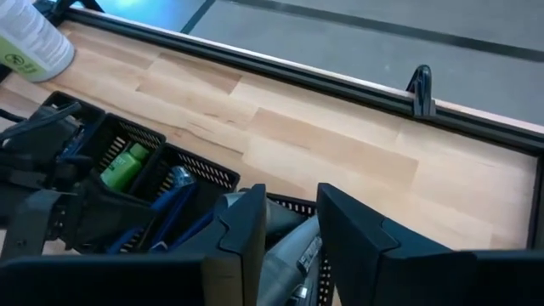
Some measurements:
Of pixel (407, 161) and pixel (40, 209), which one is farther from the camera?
pixel (407, 161)

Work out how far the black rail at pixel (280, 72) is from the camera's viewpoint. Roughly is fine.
0.41m

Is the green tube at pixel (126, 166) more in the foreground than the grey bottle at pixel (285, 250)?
no

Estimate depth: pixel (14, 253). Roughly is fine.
0.18m

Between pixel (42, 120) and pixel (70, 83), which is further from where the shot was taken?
pixel (70, 83)

